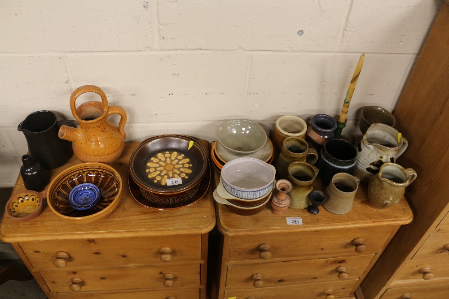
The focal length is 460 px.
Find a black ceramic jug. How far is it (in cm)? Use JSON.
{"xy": [46, 139], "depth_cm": 136.8}
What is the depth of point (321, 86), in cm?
148.2
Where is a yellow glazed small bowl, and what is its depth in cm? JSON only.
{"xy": [82, 176], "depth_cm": 140.3}
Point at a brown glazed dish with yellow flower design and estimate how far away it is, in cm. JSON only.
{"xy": [168, 164], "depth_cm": 145.3}
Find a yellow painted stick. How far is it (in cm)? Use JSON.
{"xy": [351, 89], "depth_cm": 141.6}
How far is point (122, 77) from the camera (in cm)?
139.1
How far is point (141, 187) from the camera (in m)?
1.367
